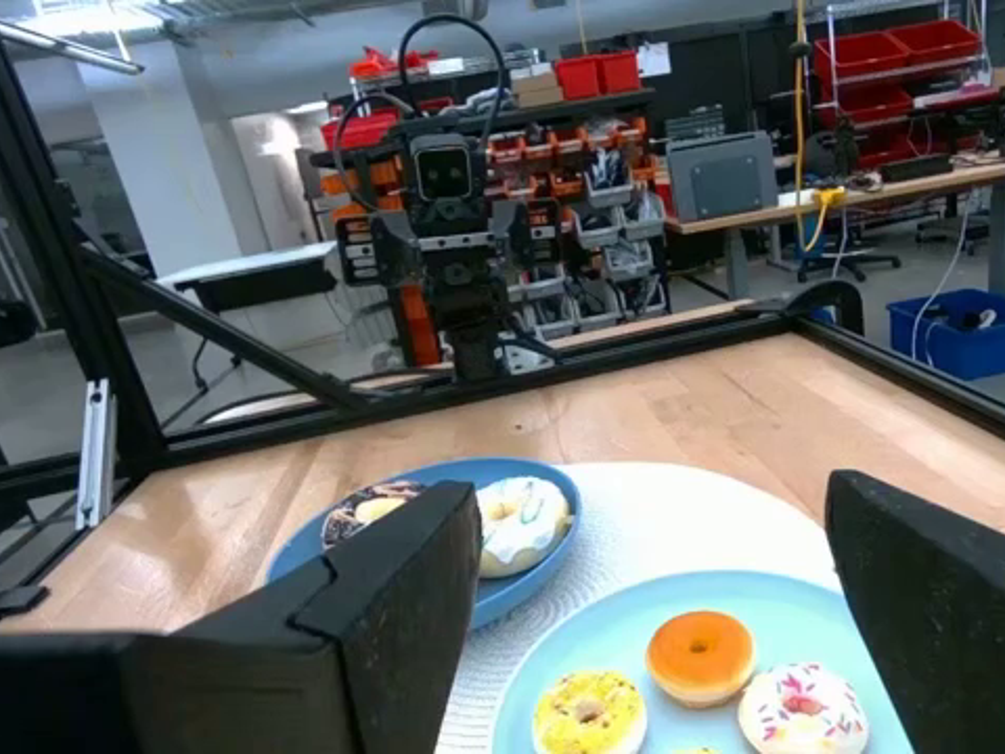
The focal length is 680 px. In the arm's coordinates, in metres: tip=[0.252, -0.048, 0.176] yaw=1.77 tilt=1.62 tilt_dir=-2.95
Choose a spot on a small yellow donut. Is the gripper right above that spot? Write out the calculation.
Small yellow donut: pixel (589, 715)
Where the gripper would land: below the picture
Error right in the picture ≈ -0.038 m
Error up in the picture ≈ 0.133 m
Picture right, in the arm's axes = (cos(yaw), sin(yaw)) = (cos(1.77), sin(1.77)) = (-0.198, 0.980)
Picture up, in the arm's axes = (-sin(yaw), cos(yaw)) = (-0.980, -0.198)
Move = error right × picture right + error up × picture up = -0.038 × (-0.198, 0.980) + 0.133 × (-0.980, -0.198) = (-0.123, -0.064) m
Goal = tip + move = (0.252, -0.048) + (-0.123, -0.064) = (0.129, -0.112) m
Length of the move = √((-0.123)² + (-0.064)²) = 0.139 m
Lined up (within 0.02 m)? 0.139 ≥ 0.02, so no
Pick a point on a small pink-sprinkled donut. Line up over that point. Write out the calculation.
Small pink-sprinkled donut: pixel (798, 708)
Where the gripper would land: below the picture
Error right in the picture ≈ 0.047 m
Error up in the picture ≈ 0.121 m
Picture right, in the arm's axes = (cos(yaw), sin(yaw)) = (cos(1.77), sin(1.77)) = (-0.198, 0.980)
Picture up, in the arm's axes = (-sin(yaw), cos(yaw)) = (-0.980, -0.198)
Move = error right × picture right + error up × picture up = 0.047 × (-0.198, 0.980) + 0.121 × (-0.980, -0.198) = (-0.128, 0.022) m
Goal = tip + move = (0.252, -0.048) + (-0.128, 0.022) = (0.124, -0.026) m
Length of the move = √((-0.128)² + 0.022²) = 0.130 m
Lined up before the move (within 0.02 m)? 0.130 ≥ 0.02, so no
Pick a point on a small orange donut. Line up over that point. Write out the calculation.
Small orange donut: pixel (698, 654)
Where the gripper would land: below the picture
Error right in the picture ≈ 0.012 m
Error up in the picture ≈ 0.156 m
Picture right, in the arm's axes = (cos(yaw), sin(yaw)) = (cos(1.77), sin(1.77)) = (-0.198, 0.980)
Picture up, in the arm's axes = (-sin(yaw), cos(yaw)) = (-0.980, -0.198)
Move = error right × picture right + error up × picture up = 0.012 × (-0.198, 0.980) + 0.156 × (-0.980, -0.198) = (-0.155, -0.019) m
Goal = tip + move = (0.252, -0.048) + (-0.155, -0.019) = (0.097, -0.067) m
Length of the move = √((-0.155)² + (-0.019)²) = 0.156 m
Lined up before the move (within 0.02 m)? 0.156 ≥ 0.02, so no
